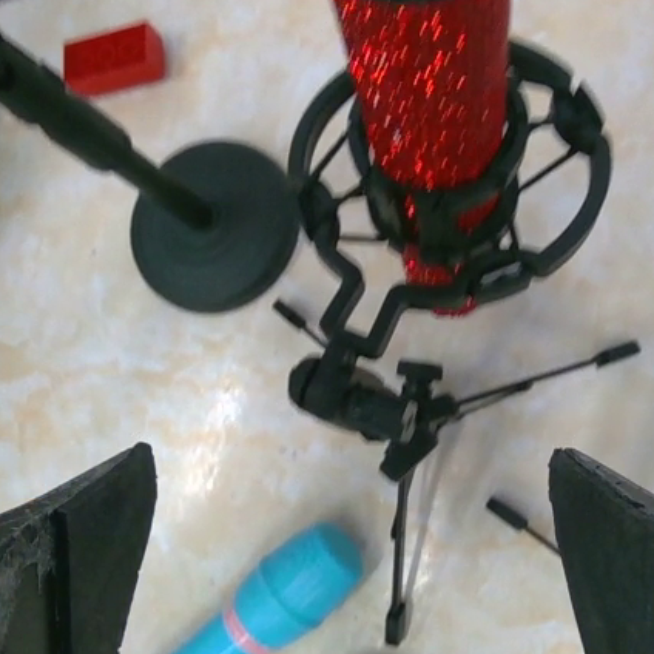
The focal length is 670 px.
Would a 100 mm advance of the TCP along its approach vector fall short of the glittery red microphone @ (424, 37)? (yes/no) No.
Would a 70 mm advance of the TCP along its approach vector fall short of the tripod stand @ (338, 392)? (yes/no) No.
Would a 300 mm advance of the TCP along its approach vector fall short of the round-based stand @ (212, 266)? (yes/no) No.
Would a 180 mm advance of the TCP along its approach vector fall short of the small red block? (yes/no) Yes.
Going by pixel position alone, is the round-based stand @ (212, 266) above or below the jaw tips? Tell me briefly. In the picture, the round-based stand @ (212, 266) is above the jaw tips.
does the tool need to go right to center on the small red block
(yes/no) No.
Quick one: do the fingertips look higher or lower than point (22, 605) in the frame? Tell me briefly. In the frame, the fingertips appear higher than point (22, 605).
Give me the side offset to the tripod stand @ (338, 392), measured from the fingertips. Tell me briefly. Maybe 4 mm to the left.
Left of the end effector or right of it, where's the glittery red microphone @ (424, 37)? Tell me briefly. Looks like right.
